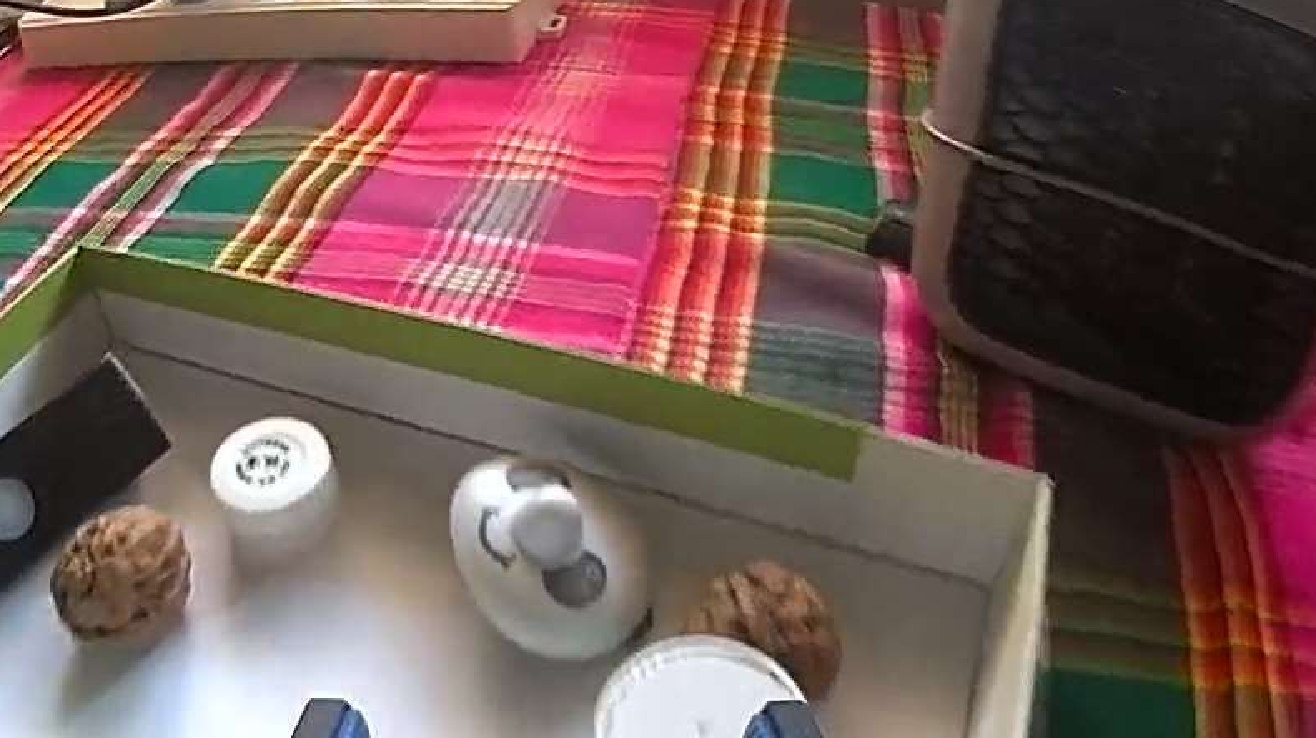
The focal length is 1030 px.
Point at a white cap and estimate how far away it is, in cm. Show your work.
Location: (272, 469)
Edges: (253, 422), (302, 553)
Size in the image = √((302 - 253)² + (553 - 422)²) = 140 px
True size ≈ 3.1 cm
Depth = focal length × true size / size in the image = 1030 × 3.1 / 140 = 22.8 cm
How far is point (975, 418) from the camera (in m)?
0.240
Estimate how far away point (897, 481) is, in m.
0.193
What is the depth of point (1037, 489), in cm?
17.8
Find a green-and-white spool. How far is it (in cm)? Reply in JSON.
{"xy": [669, 717], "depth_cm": 15.4}
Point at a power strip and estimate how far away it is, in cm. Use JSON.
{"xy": [466, 4], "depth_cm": 37.0}
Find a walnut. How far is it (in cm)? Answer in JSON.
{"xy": [123, 574], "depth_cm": 18.7}
